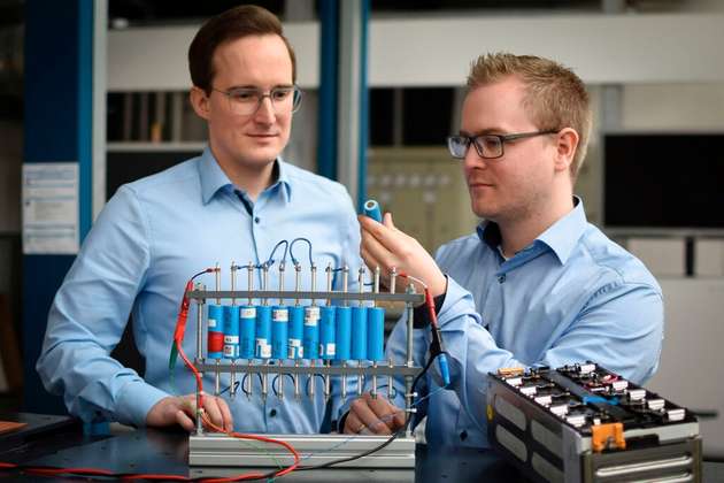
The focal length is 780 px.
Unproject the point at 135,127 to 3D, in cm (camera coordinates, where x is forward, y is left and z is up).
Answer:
(540, 157, 79)

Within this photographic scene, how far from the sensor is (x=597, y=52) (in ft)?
15.2

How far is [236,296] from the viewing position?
120 cm

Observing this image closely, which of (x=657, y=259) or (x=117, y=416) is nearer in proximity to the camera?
(x=117, y=416)

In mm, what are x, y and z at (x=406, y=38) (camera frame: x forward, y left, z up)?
(4883, -277, 1268)

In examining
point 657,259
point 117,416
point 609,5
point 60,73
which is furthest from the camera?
point 609,5

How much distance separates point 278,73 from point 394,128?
14.7ft

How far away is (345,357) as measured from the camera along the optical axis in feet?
3.94

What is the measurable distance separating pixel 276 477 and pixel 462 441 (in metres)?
0.50

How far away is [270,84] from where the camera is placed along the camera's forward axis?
165 centimetres

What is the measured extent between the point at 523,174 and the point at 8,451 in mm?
1048

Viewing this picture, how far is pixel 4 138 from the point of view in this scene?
4465mm

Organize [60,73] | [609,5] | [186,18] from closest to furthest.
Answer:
[60,73] → [609,5] → [186,18]

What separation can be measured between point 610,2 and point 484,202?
3952 millimetres

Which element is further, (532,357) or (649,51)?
(649,51)

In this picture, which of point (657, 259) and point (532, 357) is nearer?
point (532, 357)

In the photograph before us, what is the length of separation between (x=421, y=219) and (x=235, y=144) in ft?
11.3

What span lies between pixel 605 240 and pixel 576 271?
122mm

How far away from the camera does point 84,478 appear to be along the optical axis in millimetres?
1099

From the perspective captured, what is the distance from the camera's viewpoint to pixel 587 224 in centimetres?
161

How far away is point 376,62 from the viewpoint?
16.2 ft

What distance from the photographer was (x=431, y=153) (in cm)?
503

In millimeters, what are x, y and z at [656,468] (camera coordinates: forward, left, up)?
(969, -365, -281)
